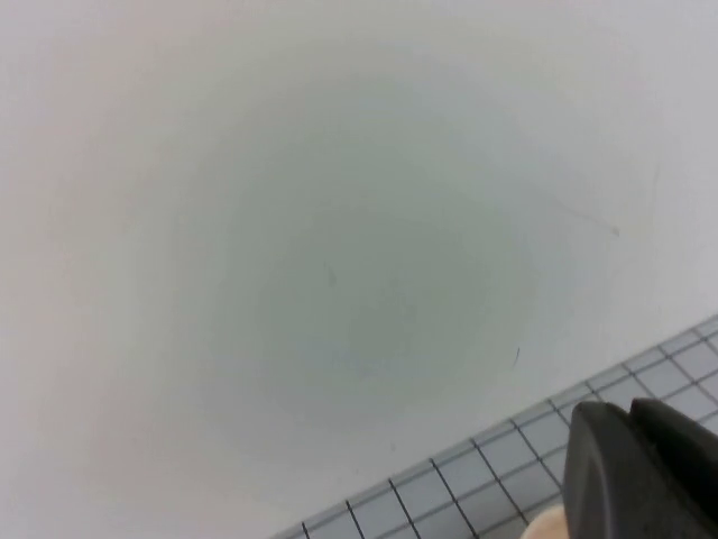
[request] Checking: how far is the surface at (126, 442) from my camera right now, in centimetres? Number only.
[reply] 57.1
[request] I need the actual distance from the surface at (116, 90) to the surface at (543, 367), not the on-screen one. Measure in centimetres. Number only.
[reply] 51.9
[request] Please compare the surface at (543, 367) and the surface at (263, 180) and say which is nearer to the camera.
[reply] surface at (263, 180)
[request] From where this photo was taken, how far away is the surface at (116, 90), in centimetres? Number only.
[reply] 42.0
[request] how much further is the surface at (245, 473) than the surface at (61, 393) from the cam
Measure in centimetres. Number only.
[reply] 12.6
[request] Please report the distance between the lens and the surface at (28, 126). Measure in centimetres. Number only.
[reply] 41.3
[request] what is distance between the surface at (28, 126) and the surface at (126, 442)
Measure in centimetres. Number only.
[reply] 27.9
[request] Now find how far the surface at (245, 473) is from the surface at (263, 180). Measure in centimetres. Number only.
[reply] 30.3
